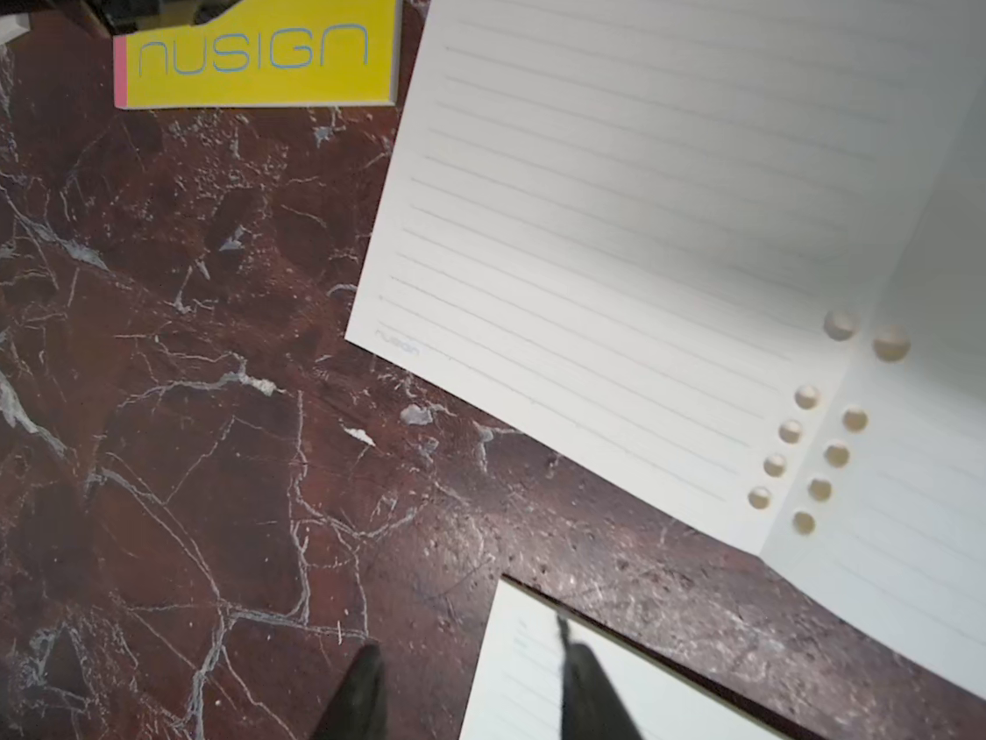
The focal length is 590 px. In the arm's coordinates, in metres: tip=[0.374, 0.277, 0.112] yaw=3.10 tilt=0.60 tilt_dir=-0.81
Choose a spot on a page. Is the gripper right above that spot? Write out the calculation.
Page: pixel (726, 3)
Going straight down, the gripper lands at: (612, 497)
Gap right in the picture ≈ 0.029 m
Gap up in the picture ≈ 0.129 m
Picture right, in the arm's axes = (cos(yaw), sin(yaw)) = (cos(3.10), sin(3.10)) = (-0.999, 0.042)
Picture up, in the arm's axes = (-sin(yaw), cos(yaw)) = (-0.042, -0.999)
Move = gap right * picture right + gap up * picture up = 0.029 * (-0.999, 0.042) + 0.129 * (-0.042, -0.999) = (-0.034, -0.128) m
Goal = tip + move = (0.374, 0.277) + (-0.034, -0.128) = (0.340, 0.149) m
Distance to move = sqrt((-0.034)^2 + (-0.128)^2) = 0.132 m
Lined up (within 0.02 m)? 0.132 >= 0.02, so no
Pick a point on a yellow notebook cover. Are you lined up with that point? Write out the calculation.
Yellow notebook cover: pixel (305, 44)
Going straight down, the gripper lands at: (612, 497)
Gap right in the picture ≈ -0.114 m
Gap up in the picture ≈ 0.143 m
Picture right, in the arm's axes = (cos(yaw), sin(yaw)) = (cos(3.10), sin(3.10)) = (-0.999, 0.042)
Picture up, in the arm's axes = (-sin(yaw), cos(yaw)) = (-0.042, -0.999)
Move = gap right * picture right + gap up * picture up = -0.114 * (-0.999, 0.042) + 0.143 * (-0.042, -0.999) = (0.108, -0.148) m
Goal = tip + move = (0.374, 0.277) + (0.108, -0.148) = (0.482, 0.129) m
Distance to move = sqrt(0.108^2 + (-0.148)^2) = 0.183 m
Lined up (within 0.02 m)? 0.183 >= 0.02, so no
